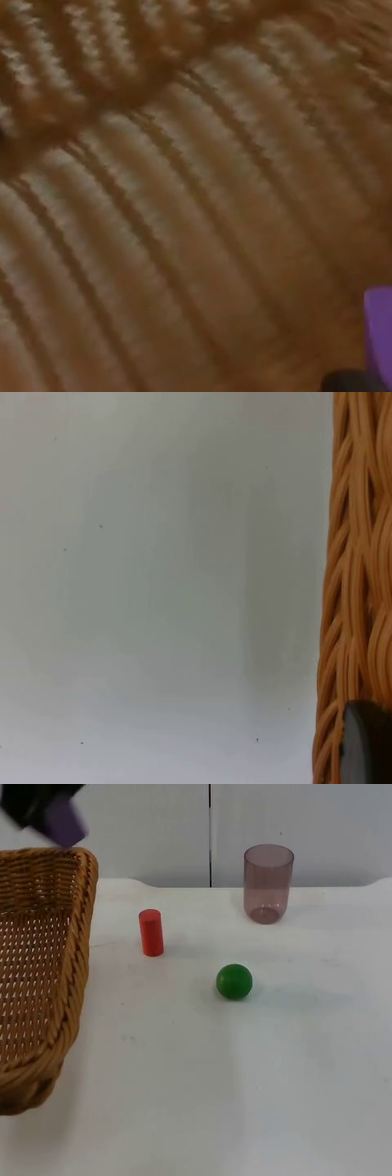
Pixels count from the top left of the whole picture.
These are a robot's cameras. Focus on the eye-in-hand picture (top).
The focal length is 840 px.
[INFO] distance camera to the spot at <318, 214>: 37.0 cm.
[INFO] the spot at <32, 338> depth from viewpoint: 35.1 cm.
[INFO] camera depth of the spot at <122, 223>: 36.9 cm.
